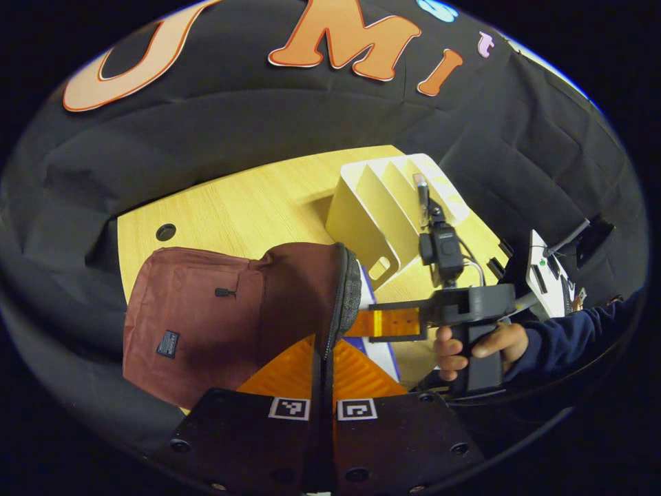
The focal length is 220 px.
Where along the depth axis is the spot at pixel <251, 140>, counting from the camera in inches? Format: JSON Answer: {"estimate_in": 19.4}
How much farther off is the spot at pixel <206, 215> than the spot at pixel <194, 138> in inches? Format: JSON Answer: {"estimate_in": 5.2}
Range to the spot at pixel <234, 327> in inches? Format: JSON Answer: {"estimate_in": 12.2}
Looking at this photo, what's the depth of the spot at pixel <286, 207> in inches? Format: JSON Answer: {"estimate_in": 22.7}
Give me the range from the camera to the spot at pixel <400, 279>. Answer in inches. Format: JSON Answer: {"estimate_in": 20.5}
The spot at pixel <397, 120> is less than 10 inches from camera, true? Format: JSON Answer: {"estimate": false}
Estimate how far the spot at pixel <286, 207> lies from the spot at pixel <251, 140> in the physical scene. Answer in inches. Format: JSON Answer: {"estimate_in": 9.1}
